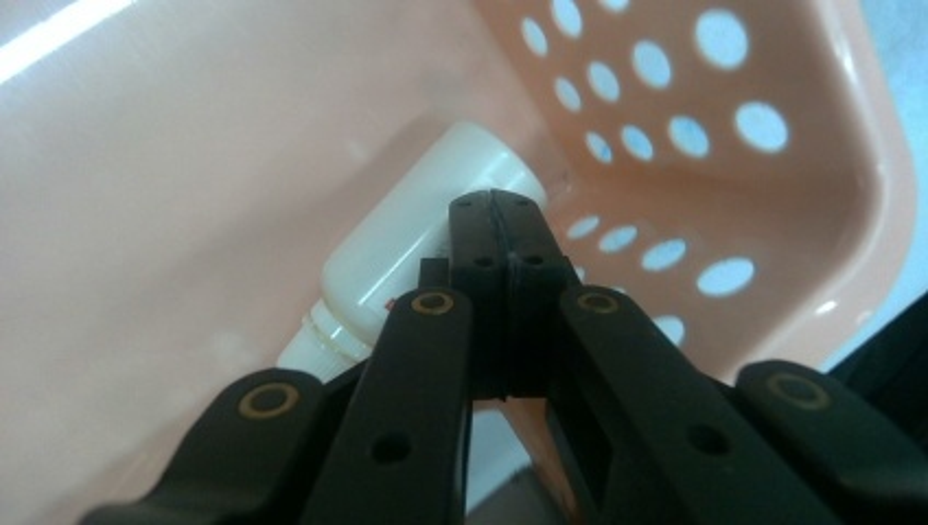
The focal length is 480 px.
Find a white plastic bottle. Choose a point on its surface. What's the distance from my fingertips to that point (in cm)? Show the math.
Where the fingertips would meet: at (485, 242), depth ≈ 10.8 cm
White plastic bottle: at (469, 162), depth ≈ 10.5 cm
Forward = object depth - fingertip depth = 10.5 - 10.8 = -0.3 cm
Right of the fingertips ≈ -0.4 cm
Down from the fingertips ≈ -1.8 cm
Straight-line distance = sqrt(forward^2 + right^2 + down^2) = sqrt((-0.3)^2 + (-0.4)^2 + (-1.8)^2) = 1.9 cm
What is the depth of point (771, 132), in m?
0.072
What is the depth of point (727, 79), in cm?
7.2
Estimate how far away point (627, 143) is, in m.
0.105
